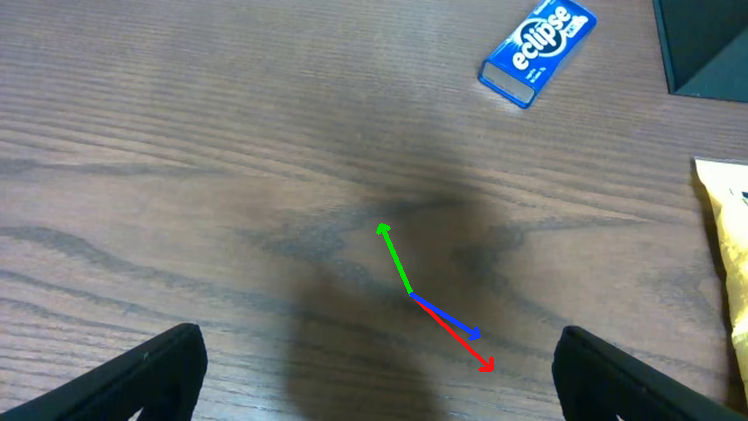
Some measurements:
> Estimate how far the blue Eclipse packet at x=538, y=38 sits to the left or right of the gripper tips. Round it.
right by 0.10 meters
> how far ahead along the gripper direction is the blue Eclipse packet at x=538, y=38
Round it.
about 0.19 meters
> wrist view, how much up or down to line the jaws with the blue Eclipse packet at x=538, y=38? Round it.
up by 0.07 meters
